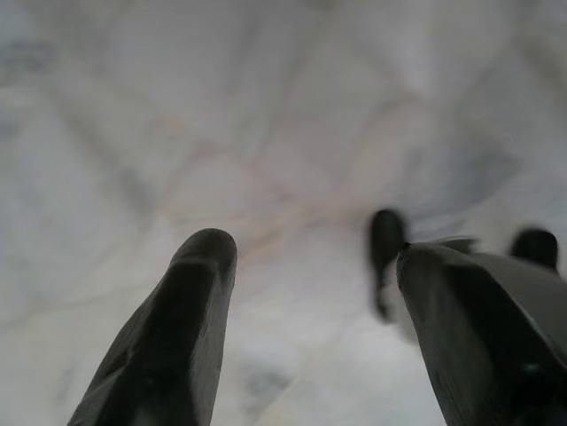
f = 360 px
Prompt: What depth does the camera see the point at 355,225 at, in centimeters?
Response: 61.1

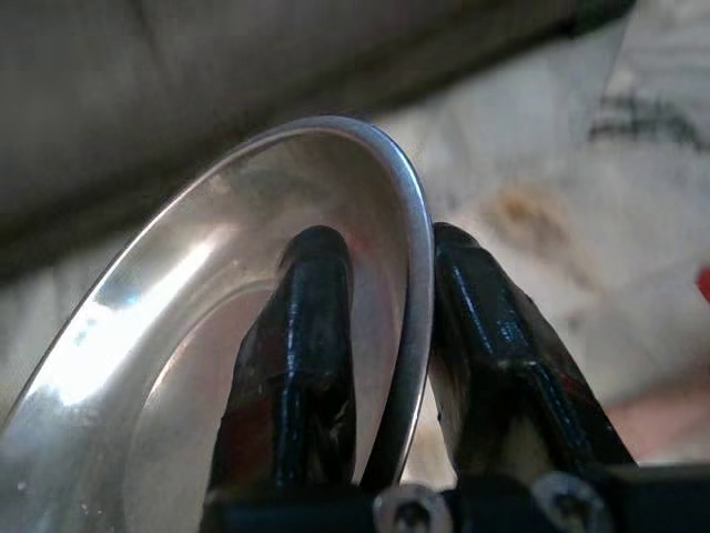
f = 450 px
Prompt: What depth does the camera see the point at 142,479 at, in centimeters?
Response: 15.9

